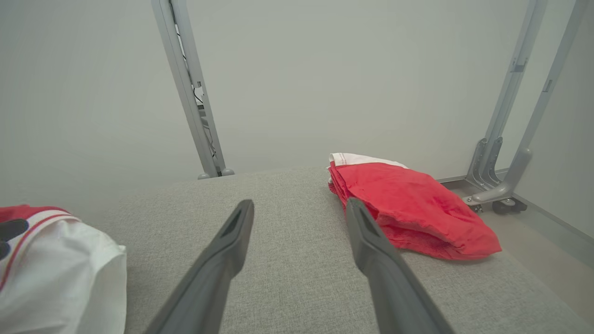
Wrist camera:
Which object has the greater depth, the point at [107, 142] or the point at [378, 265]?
The point at [107, 142].
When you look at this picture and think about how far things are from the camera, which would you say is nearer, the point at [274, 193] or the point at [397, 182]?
The point at [397, 182].
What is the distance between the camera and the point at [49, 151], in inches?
24.0 inches.
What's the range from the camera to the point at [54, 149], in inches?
24.0 inches.
